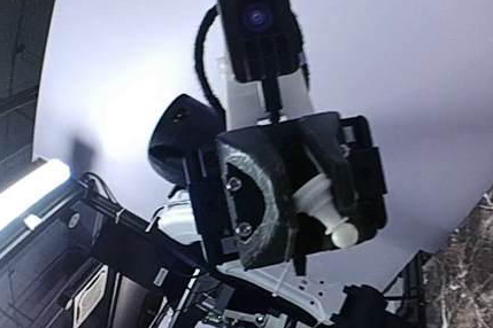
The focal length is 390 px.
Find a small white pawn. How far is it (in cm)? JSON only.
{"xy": [314, 198], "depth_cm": 12.2}
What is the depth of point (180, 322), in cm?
104.8
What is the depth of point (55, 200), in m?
0.73
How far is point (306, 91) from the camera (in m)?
0.21
